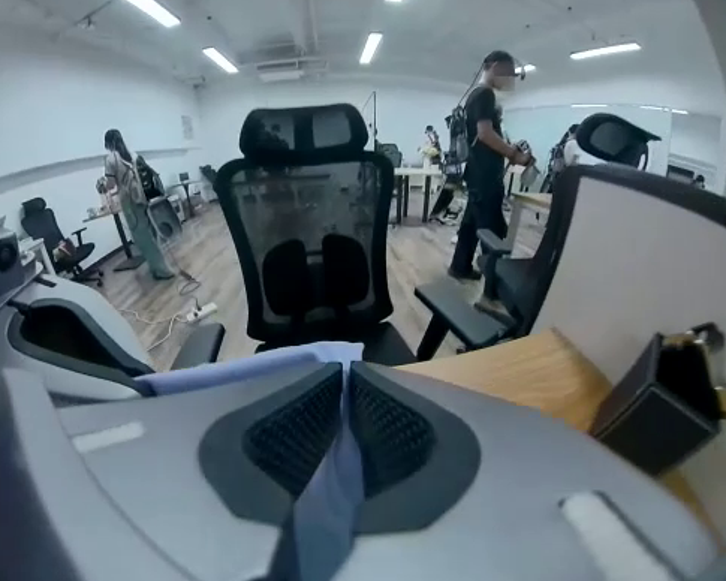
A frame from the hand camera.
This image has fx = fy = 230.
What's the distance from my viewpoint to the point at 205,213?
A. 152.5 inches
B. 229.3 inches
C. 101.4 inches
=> A
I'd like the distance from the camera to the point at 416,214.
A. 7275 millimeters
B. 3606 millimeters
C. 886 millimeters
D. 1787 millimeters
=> B
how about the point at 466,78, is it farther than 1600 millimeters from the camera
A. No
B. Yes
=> B
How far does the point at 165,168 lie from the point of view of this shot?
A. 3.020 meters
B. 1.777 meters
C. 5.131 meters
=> A
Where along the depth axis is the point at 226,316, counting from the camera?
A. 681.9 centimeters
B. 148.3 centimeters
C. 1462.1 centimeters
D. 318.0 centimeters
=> B
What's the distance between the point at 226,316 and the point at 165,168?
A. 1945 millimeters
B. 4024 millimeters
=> B
